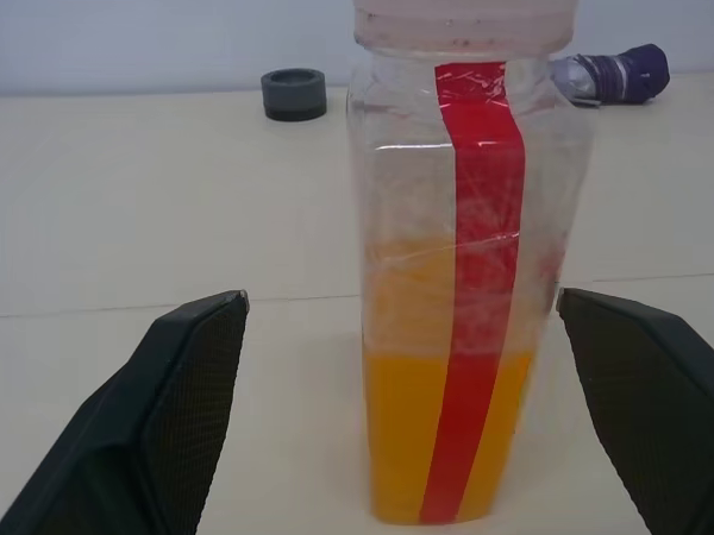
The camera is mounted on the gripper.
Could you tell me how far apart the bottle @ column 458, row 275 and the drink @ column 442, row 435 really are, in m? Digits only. 0.049
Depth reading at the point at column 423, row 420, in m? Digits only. 0.121
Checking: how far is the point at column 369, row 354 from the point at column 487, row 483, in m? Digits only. 0.062
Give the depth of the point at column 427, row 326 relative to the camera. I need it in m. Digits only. 0.104
